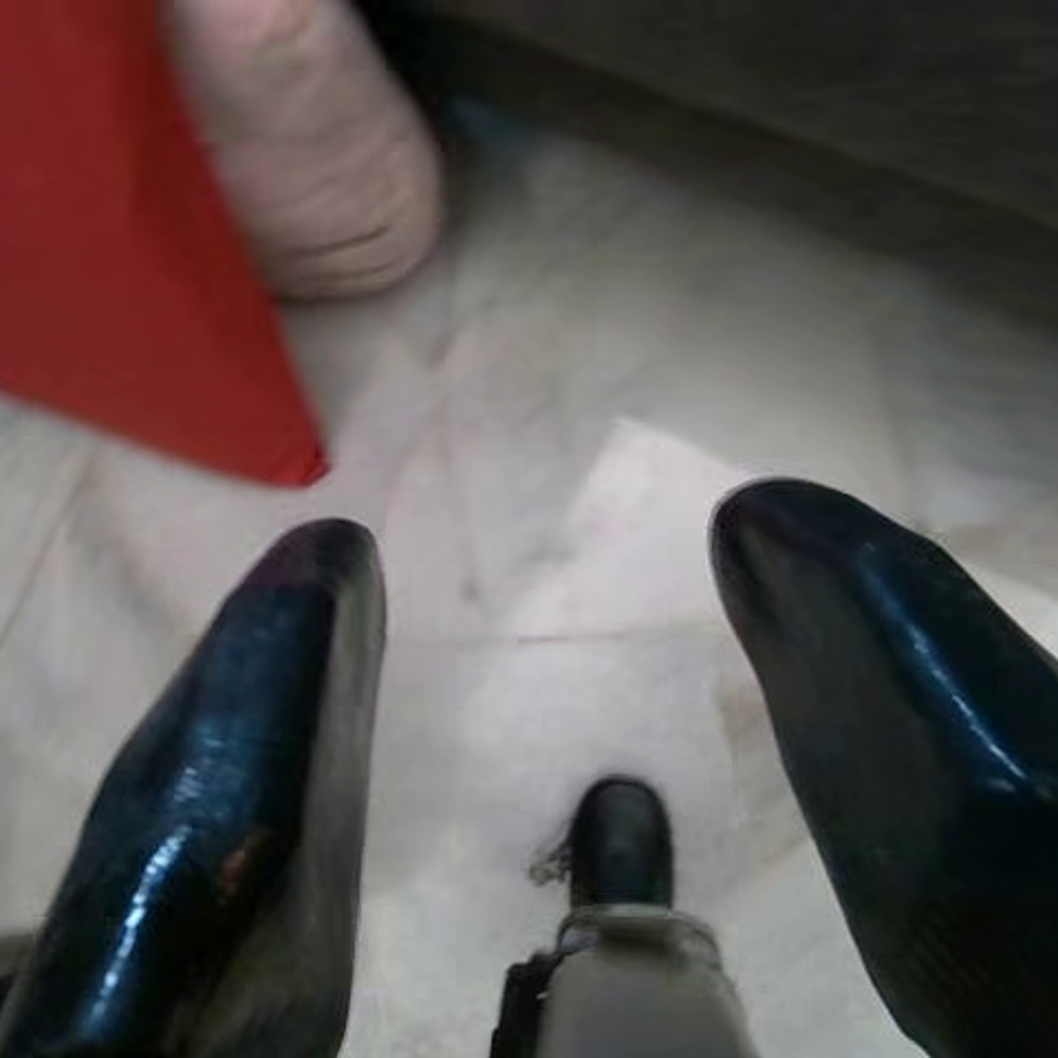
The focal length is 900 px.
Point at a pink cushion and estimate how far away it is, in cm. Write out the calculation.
Position in the image: (305, 153)
Edges: (215, 170), (404, 90)
Apparent size = √((404 - 215)² + (170 - 90)²) = 205 px
Real size ≈ 12.8 cm
Distance = focal length · real size / apparent size = 900 · 12.8 / 205 = 56.2 cm
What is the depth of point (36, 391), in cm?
74.9
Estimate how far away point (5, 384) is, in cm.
77.0
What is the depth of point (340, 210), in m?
0.575
